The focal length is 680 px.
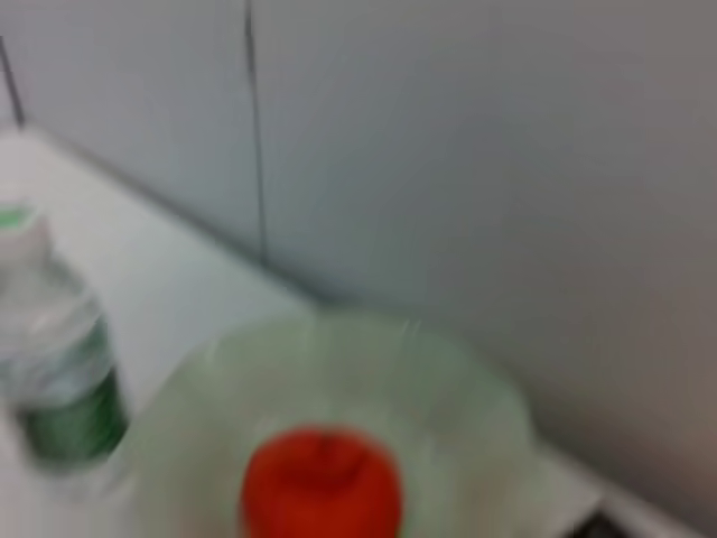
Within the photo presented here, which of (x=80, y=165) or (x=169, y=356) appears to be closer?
(x=169, y=356)

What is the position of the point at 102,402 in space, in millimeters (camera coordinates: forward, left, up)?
(356, 137, -69)

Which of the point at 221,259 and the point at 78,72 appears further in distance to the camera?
the point at 78,72

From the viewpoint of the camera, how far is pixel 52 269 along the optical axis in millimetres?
315

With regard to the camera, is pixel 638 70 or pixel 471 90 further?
pixel 471 90

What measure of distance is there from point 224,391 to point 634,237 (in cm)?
25.0

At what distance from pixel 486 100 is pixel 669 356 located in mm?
177

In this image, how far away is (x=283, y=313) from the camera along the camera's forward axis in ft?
1.695

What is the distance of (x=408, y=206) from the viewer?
455 millimetres

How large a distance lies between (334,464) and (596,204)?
194mm

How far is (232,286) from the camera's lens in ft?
1.768

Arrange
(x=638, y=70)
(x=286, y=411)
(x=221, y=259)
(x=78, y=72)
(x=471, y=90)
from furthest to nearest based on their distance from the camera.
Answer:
(x=78, y=72) → (x=221, y=259) → (x=286, y=411) → (x=471, y=90) → (x=638, y=70)

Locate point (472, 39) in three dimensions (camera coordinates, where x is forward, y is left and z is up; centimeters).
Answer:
(36.2, -5.6, 12.2)

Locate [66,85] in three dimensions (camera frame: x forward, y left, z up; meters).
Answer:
(0.684, 0.298, 0.185)

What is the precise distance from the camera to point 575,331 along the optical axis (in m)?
0.419

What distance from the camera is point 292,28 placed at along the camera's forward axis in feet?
1.451

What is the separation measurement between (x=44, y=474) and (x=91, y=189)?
0.335m

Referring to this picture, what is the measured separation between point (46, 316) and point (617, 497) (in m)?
0.330

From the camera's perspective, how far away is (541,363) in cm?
45.2

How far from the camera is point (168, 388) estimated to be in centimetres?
38.9

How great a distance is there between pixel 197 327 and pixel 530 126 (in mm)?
277

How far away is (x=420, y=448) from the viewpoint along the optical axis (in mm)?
420

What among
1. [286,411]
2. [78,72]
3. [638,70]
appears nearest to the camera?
[638,70]
